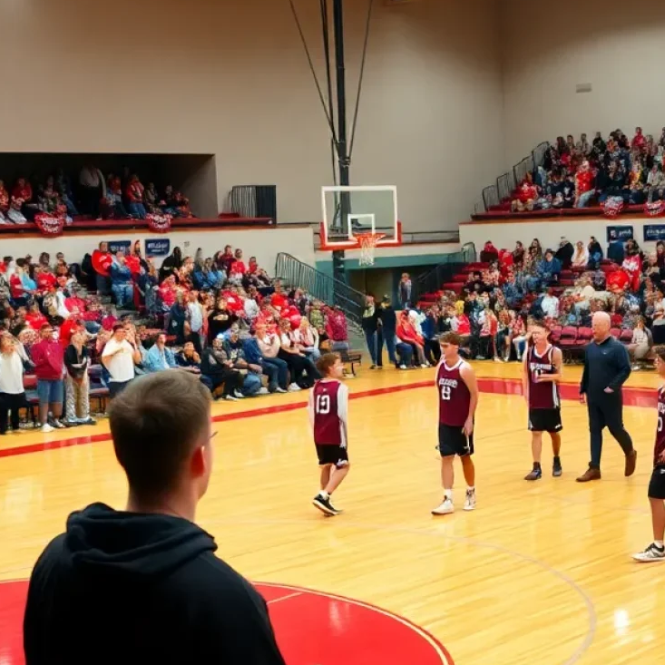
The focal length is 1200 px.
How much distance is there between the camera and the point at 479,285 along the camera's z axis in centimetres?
2936

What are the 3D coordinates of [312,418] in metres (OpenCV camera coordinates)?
(-0.20, 0.85, 11.83)

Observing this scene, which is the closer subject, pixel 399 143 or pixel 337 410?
pixel 337 410

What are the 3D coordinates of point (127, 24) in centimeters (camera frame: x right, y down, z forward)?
(-470, -705, 2764)

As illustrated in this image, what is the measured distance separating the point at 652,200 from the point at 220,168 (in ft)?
34.6

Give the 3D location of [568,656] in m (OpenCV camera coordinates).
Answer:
(1.50, 2.06, 7.56)

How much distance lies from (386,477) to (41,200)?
1457 cm

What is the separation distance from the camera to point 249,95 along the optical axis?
30.0 m

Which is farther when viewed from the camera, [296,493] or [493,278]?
[493,278]

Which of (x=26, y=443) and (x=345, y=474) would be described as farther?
(x=26, y=443)

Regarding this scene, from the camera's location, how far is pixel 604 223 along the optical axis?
29.8 meters

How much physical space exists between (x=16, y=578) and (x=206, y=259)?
1639 centimetres

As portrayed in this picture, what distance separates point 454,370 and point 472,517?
1.46 meters

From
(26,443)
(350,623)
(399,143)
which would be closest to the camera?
(350,623)

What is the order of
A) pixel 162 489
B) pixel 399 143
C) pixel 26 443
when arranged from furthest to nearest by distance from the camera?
pixel 399 143 → pixel 26 443 → pixel 162 489

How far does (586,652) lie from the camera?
300 inches

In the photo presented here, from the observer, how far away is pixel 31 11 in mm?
26039

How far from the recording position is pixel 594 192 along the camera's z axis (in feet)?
102

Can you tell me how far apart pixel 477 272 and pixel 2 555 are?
71.1 feet

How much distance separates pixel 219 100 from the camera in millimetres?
29362

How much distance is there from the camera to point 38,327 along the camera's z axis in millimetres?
19880

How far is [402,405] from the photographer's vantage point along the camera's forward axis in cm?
2004

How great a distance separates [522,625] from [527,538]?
252 cm
